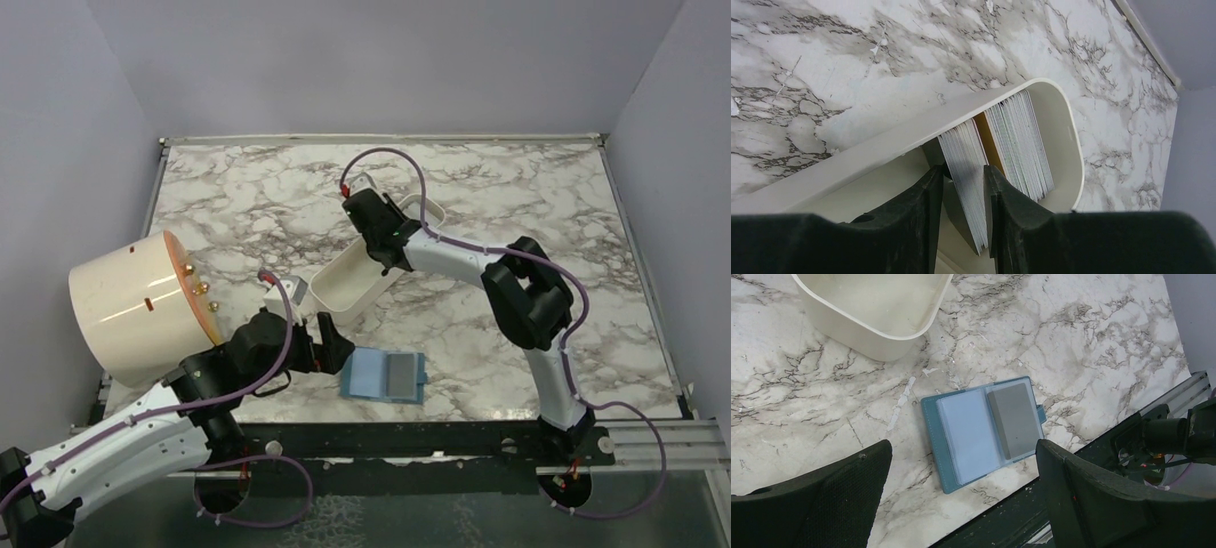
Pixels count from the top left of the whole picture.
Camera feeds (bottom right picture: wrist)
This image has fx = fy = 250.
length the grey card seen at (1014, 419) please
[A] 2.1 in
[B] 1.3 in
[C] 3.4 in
[C]
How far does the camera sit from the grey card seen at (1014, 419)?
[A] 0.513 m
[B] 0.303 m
[B]
